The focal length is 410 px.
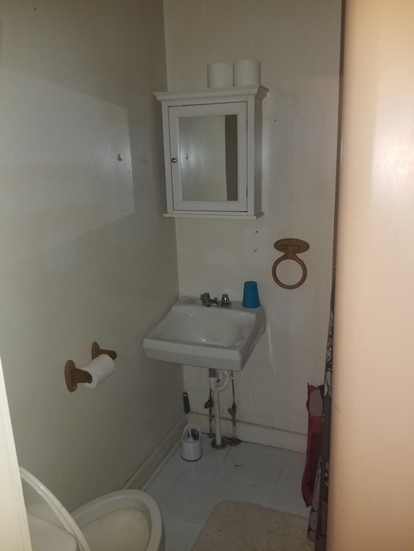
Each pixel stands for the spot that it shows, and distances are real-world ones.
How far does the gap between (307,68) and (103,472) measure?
192 cm

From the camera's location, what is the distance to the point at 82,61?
141cm

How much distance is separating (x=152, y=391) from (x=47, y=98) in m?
1.41

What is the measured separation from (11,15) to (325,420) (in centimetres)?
157

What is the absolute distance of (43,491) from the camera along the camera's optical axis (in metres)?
0.99

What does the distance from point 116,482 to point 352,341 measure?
160cm

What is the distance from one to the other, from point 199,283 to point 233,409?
28.9 inches

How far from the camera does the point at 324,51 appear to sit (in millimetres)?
1760

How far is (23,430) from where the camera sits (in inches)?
49.9

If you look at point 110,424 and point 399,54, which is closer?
point 399,54

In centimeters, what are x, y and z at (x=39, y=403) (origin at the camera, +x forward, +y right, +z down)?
(133, -54, 41)

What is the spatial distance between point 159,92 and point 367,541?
1.80 meters

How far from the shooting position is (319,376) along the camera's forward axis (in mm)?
2127

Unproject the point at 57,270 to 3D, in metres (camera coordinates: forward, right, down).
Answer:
(1.36, -0.49, -0.01)

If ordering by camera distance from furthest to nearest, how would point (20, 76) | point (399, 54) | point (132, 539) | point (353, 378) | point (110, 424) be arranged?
point (110, 424), point (132, 539), point (20, 76), point (353, 378), point (399, 54)

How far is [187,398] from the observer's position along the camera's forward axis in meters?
2.29

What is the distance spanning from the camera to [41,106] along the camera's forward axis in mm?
1246

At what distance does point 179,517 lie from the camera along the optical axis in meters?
1.87

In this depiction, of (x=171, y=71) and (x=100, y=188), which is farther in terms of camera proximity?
(x=171, y=71)

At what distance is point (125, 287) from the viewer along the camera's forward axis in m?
1.79

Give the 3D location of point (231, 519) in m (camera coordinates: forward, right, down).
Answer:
(1.85, 0.11, 1.09)

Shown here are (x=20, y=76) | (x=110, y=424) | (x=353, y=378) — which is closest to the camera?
(x=353, y=378)

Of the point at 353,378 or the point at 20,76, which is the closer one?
the point at 353,378
